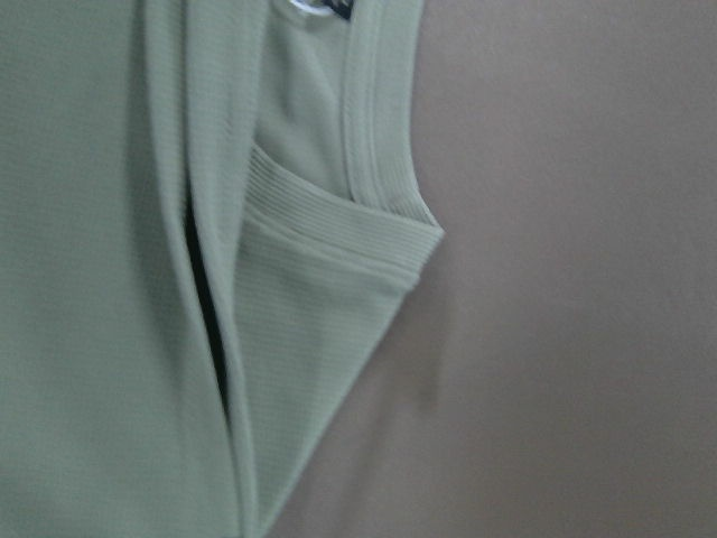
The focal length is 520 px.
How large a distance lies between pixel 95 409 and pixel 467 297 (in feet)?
0.462

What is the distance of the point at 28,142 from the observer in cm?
16.9

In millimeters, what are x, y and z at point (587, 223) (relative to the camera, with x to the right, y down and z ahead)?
(96, -18, 219)

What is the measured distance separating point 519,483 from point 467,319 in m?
0.073

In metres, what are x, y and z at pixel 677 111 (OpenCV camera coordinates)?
(0.139, -0.068, 0.226)

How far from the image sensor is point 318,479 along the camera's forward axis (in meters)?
0.197

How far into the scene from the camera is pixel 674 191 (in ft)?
0.747

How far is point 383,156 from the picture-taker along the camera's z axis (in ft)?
0.643

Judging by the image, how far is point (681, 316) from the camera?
23.1 cm

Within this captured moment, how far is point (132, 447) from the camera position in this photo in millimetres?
177

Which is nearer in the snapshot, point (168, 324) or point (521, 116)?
point (168, 324)

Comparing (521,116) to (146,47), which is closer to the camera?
(146,47)

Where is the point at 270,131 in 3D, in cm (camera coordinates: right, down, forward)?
(-3.2, -4.9, 18.6)

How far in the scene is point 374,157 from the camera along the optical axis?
19.5 centimetres

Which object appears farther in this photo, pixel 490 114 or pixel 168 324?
pixel 490 114

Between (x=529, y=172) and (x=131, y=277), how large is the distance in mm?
157

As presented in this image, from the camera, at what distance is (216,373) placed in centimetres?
18.2

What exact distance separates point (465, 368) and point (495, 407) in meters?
0.022

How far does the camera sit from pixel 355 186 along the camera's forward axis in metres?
0.194

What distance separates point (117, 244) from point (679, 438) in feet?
0.815

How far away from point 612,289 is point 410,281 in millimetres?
92
